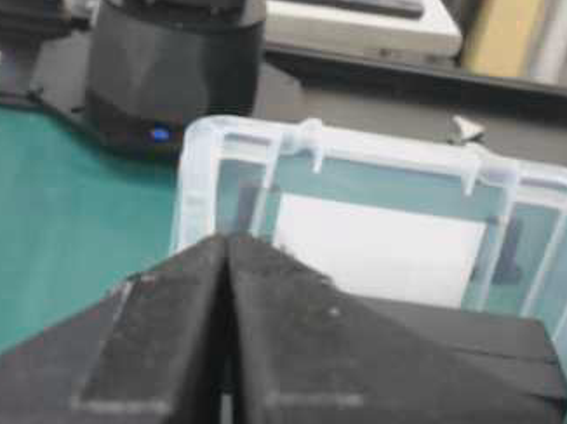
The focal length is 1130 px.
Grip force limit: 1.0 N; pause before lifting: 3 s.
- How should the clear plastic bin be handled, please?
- Grip the rim gently and keep it level.
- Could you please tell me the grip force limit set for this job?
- The grip force limit is 1.0 N.
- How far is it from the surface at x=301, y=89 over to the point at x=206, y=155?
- around 40.3 cm
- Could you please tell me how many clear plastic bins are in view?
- There is one clear plastic bin.
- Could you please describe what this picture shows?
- A dark gripper reaches over a clear plastic bin with a white rectangle on it, on a green surface with a black device base behind.
